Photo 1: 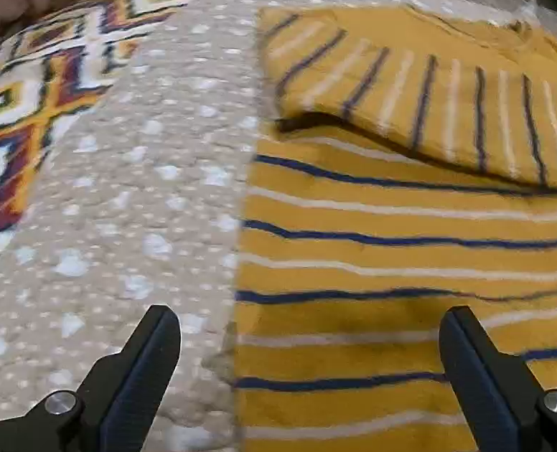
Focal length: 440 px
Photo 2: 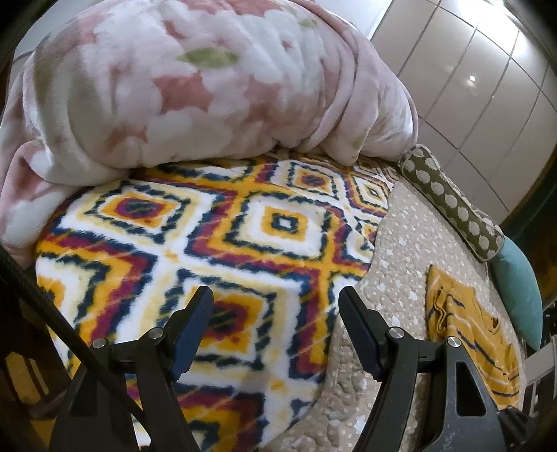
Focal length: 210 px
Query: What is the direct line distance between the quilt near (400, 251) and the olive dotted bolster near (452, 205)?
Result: 351 mm or so.
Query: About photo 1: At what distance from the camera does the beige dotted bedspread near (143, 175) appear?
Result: Roughly 252 mm.
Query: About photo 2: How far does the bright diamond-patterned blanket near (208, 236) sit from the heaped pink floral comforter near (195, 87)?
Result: 136 mm or so.
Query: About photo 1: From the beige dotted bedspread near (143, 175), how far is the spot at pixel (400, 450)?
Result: That's roughly 200 mm.
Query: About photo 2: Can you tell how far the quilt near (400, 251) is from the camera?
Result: The depth is 274 mm.
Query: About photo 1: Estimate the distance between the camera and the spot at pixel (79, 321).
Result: Roughly 179 mm from the viewpoint.
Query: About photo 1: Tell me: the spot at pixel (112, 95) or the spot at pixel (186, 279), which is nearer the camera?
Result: The spot at pixel (186, 279), it seems.
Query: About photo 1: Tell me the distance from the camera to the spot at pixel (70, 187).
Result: Somewhere near 241 mm.
